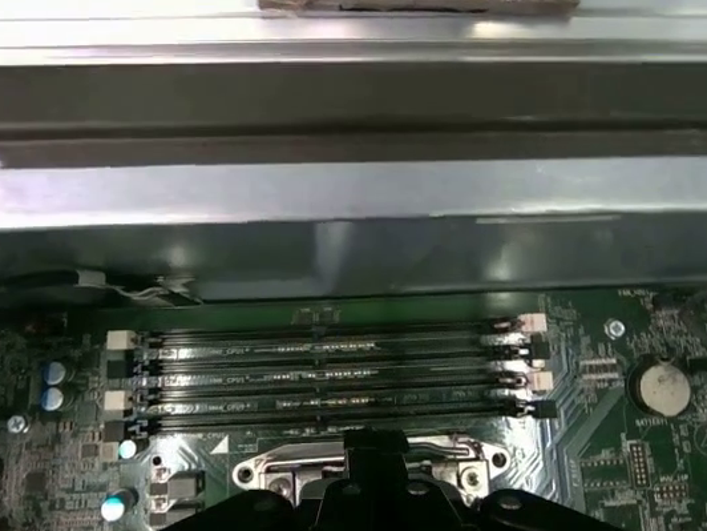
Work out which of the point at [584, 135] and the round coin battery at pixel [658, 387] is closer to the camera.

point at [584, 135]

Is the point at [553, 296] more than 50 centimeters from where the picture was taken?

no

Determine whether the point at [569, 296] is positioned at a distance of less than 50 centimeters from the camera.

yes

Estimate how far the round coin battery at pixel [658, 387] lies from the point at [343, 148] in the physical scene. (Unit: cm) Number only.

19.8

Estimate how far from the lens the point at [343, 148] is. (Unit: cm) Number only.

6.0

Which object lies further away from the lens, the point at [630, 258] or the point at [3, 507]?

point at [3, 507]

